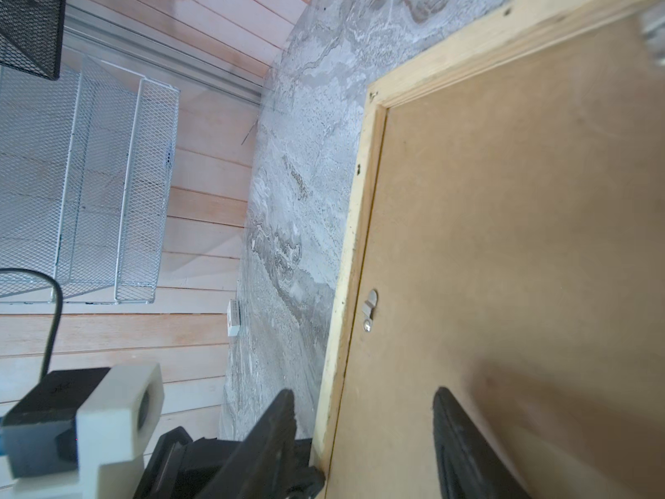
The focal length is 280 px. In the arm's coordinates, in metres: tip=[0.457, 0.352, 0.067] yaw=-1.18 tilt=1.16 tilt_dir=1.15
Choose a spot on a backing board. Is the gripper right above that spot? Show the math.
Backing board: pixel (587, 216)
Where the gripper would land: (439, 388)
Gap right in the picture ≈ 0.061 m
Gap up in the picture ≈ 0.052 m
Picture right, in the arm's axes = (cos(yaw), sin(yaw)) = (cos(-1.18), sin(-1.18)) = (0.381, -0.925)
Picture up, in the arm's axes = (-sin(yaw), cos(yaw)) = (0.925, 0.381)
Move = gap right × picture right + gap up × picture up = 0.061 × (0.381, -0.925) + 0.052 × (0.925, 0.381) = (0.071, -0.037) m
Goal = tip + move = (0.457, 0.352) + (0.071, -0.037) = (0.528, 0.315) m
Distance to move = √(0.071² + (-0.037)²) = 0.080 m
Lined up (within 0.02 m)? 0.080 ≥ 0.02, so no
